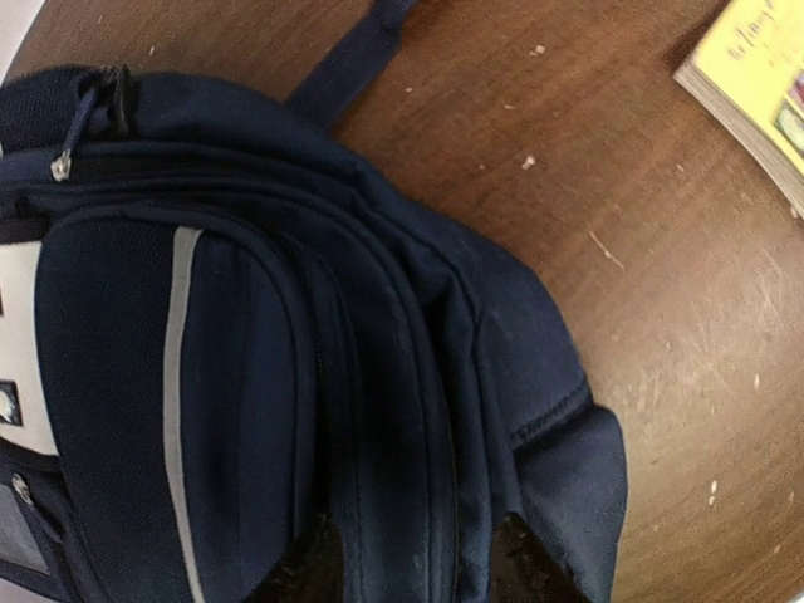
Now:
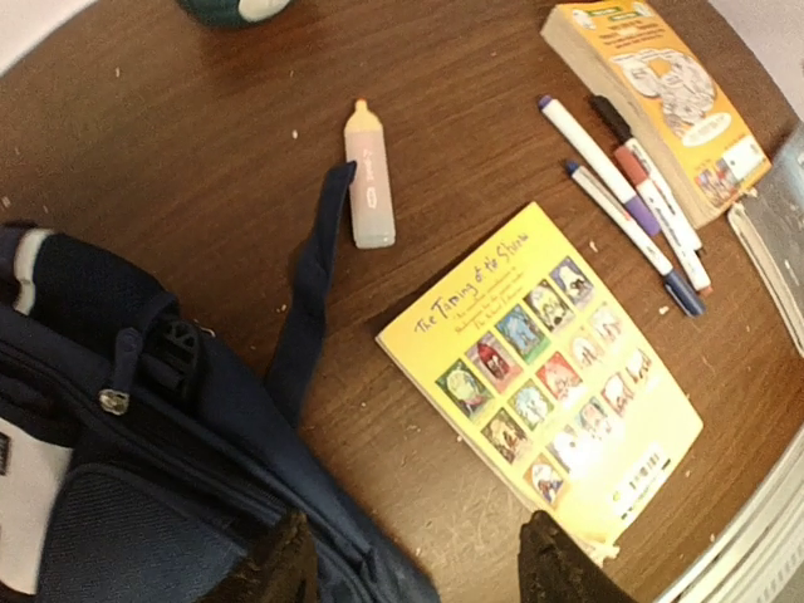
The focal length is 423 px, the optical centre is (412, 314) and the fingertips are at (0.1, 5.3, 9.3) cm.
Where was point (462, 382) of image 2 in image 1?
[796, 127]
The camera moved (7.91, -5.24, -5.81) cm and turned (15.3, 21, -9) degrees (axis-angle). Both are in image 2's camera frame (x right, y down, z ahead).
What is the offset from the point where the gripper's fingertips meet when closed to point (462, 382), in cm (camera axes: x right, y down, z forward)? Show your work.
In image 1: (796, 127)
Lens distortion: too large to triangulate
Depth by eye ≈ 22.5 cm
Right of the camera = (x - centre x) · depth / focal length = (462 - 412) · 22.5 / 423 = 2.7 cm
Down from the camera = (y - centre y) · depth / focal length = (382 - 314) · 22.5 / 423 = 3.6 cm
From the fingertips = (right, down, depth) - fingertips = (2.7, 3.6, 22.5) - (0.1, 5.3, 9.3) = (2.6, -1.7, 13.2) cm
Between the fingers? no
